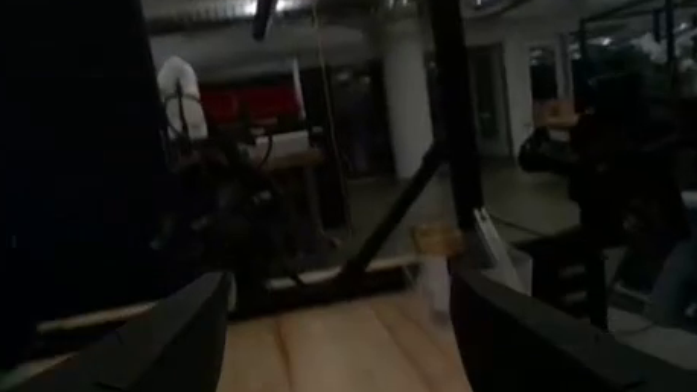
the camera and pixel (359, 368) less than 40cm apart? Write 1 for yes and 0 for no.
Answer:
0
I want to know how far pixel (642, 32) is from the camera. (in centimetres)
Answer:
499.2cm
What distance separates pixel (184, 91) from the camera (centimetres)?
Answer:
267.7cm
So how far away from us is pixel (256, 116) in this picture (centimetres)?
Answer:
437.4cm
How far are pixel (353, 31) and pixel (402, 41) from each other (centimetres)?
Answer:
50.0cm
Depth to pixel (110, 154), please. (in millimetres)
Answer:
1414mm
